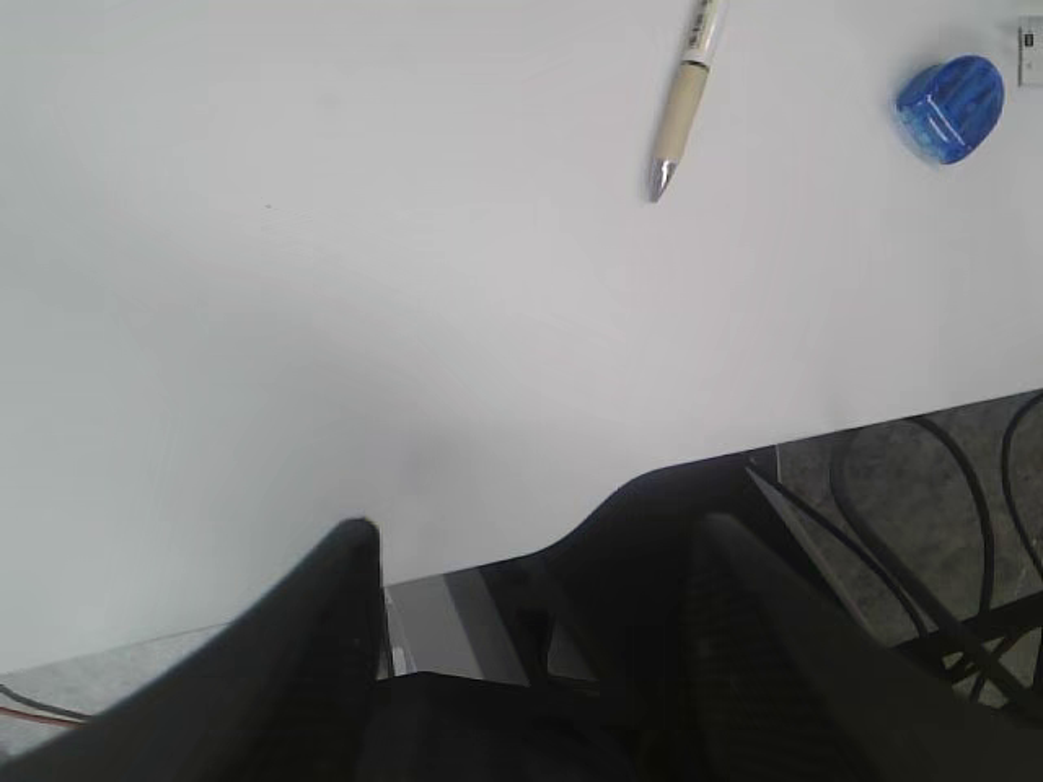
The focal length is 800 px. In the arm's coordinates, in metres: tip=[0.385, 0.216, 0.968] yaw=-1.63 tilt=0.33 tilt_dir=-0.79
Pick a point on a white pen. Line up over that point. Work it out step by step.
White pen: pixel (686, 90)
Where the gripper would land: (417, 381)
Error right in the picture: about 0.105 m
Error up in the picture: about 0.114 m
Picture right, in the arm's axes = (cos(yaw), sin(yaw)) = (cos(-1.63), sin(-1.63)) = (-0.059, -0.998)
Picture up, in the arm's axes = (-sin(yaw), cos(yaw)) = (0.998, -0.059)
Move = error right * picture right + error up * picture up = 0.105 * (-0.059, -0.998) + 0.114 * (0.998, -0.059) = (0.108, -0.112) m
Goal = tip + move = (0.385, 0.216) + (0.108, -0.112) = (0.493, 0.104) m
Length of the move = sqrt(0.108^2 + (-0.112)^2) = 0.156 m
Lined up already (within 0.02 m)? 0.156 >= 0.02, so no
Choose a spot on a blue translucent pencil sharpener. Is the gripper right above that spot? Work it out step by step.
Blue translucent pencil sharpener: pixel (950, 106)
Where the gripper would land: (417, 381)
Error right in the picture: about 0.219 m
Error up in the picture: about 0.112 m
Picture right, in the arm's axes = (cos(yaw), sin(yaw)) = (cos(-1.63), sin(-1.63)) = (-0.059, -0.998)
Picture up, in the arm's axes = (-sin(yaw), cos(yaw)) = (0.998, -0.059)
Move = error right * picture right + error up * picture up = 0.219 * (-0.059, -0.998) + 0.112 * (0.998, -0.059) = (0.099, -0.225) m
Goal = tip + move = (0.385, 0.216) + (0.099, -0.225) = (0.484, -0.009) m
Length of the move = sqrt(0.099^2 + (-0.225)^2) = 0.246 m
Lined up (within 0.02 m)? 0.246 >= 0.02, so no
